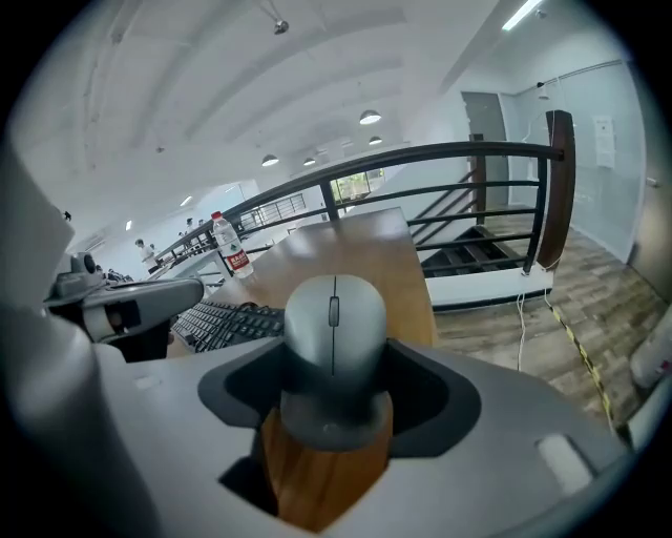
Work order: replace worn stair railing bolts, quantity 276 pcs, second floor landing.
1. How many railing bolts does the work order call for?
276 pcs
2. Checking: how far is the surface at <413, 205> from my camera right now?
About 197.0 centimeters from the camera.
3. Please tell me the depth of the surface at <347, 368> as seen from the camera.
Depth: 8.8 centimeters.
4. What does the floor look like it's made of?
wood or wood-look planks
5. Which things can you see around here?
mouse, keyboard, bottle, desk, railing, stairs, ceiling lamps
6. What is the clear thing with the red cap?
a plastic water bottle
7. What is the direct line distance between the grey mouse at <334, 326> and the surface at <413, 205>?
Around 231.4 centimeters, point to point.
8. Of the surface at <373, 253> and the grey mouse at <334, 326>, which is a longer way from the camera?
I think the surface at <373, 253>.
